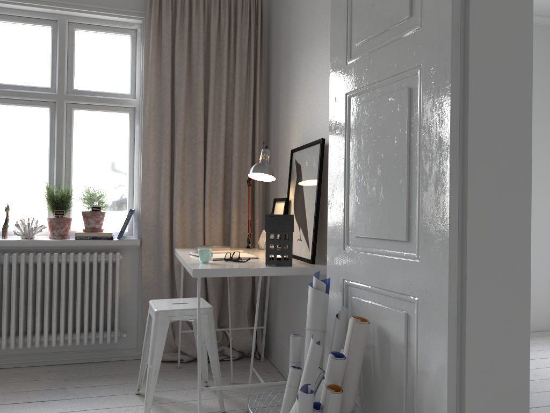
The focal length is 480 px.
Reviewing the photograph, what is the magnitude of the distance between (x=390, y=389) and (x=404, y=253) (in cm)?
46

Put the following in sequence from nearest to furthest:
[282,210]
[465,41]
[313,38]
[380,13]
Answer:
[465,41] < [380,13] < [313,38] < [282,210]

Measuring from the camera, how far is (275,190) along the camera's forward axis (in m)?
3.28

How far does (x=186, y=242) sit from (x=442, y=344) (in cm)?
220

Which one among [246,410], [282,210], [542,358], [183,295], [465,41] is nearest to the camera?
[465,41]

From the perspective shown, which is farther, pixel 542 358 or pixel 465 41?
pixel 542 358

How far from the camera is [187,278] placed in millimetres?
3259

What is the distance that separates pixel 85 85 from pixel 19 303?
1517 mm

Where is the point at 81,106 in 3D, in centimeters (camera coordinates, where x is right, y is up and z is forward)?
(-134, 68, 330)

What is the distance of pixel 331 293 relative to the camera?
1915 mm

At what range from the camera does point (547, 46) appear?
4.29 metres

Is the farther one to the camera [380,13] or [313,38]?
[313,38]

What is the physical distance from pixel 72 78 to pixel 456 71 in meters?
2.76

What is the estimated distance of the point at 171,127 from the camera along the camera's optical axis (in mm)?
3317

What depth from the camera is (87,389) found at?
2708 mm

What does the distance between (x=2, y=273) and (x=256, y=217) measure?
167 cm

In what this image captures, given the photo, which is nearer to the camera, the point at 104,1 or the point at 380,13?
the point at 380,13

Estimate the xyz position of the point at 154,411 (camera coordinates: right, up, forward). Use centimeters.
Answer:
(-61, -105, 243)

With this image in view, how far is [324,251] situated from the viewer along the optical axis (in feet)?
7.90

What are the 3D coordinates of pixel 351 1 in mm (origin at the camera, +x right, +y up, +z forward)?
(293, 785, 1839)

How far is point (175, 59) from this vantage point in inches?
129

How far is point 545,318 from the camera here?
4.26 metres

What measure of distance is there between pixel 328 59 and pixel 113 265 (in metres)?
1.98
